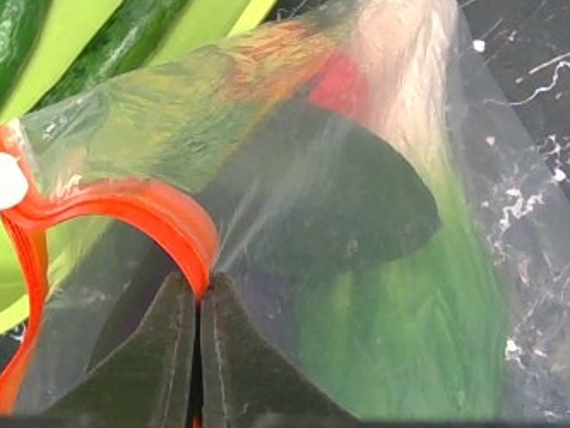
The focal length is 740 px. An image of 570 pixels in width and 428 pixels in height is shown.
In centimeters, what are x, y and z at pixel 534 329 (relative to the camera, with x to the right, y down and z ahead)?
(12.2, 5.7, 38.1)

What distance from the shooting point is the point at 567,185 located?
1.262 ft

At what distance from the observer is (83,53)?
1.197ft

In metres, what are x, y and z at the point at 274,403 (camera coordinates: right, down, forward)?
(-0.001, 0.021, 0.084)

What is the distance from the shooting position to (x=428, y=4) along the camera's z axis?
37.7 cm

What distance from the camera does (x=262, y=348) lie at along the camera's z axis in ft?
0.34

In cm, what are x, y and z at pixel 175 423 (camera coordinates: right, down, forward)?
(-1.2, 2.2, 7.8)

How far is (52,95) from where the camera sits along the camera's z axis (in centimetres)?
36.3

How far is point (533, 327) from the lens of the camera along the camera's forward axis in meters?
0.38

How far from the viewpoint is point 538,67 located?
38.6 cm

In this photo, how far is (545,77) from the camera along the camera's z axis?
15.19 inches

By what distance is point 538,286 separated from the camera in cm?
38.3

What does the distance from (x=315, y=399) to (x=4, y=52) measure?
0.33m
